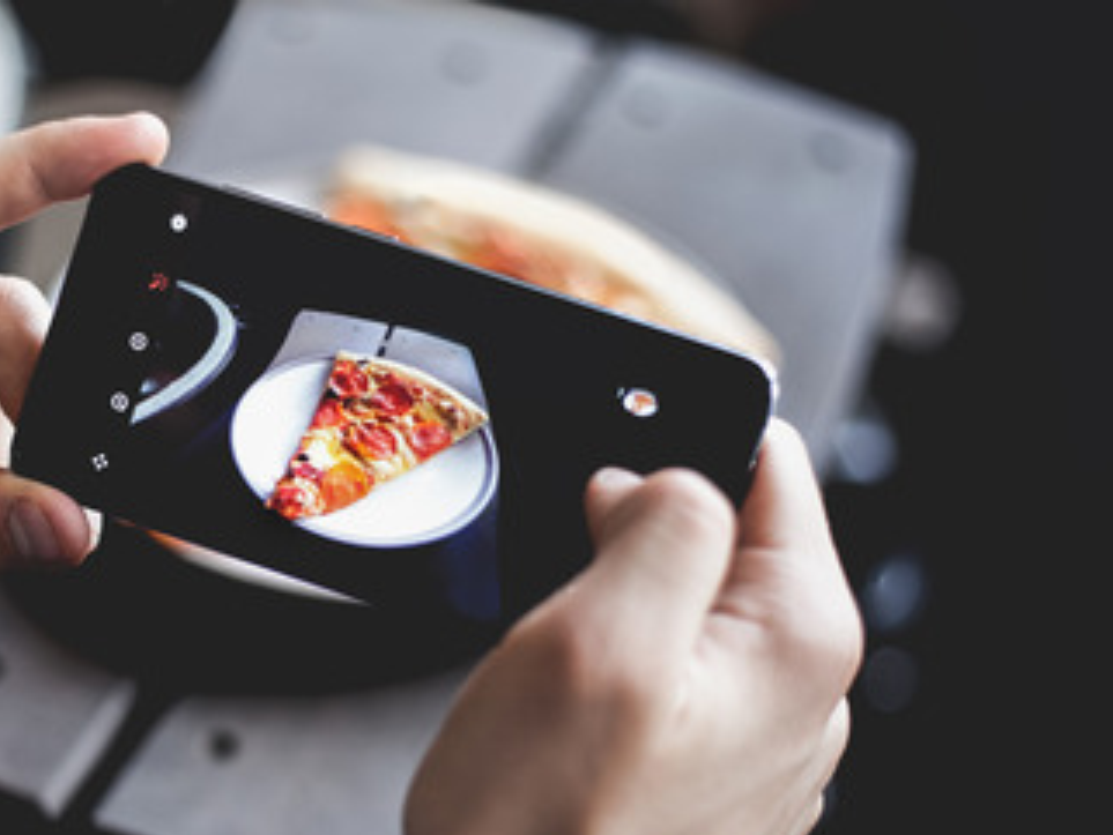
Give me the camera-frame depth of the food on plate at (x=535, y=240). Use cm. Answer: About 55 cm.
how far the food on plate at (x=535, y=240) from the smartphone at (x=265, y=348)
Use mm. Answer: About 157 mm.
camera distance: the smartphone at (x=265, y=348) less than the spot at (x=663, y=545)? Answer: No.
